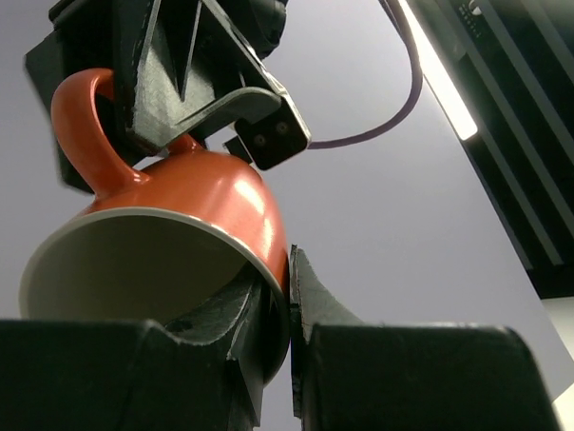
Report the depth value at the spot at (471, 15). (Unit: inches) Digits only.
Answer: 69.4
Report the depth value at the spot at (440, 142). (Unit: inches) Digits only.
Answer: 36.9
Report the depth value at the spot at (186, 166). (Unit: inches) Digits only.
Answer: 5.3
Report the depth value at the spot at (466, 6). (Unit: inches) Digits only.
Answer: 69.7
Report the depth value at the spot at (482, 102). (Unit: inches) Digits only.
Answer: 73.1
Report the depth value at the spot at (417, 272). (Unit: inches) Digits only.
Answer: 31.4
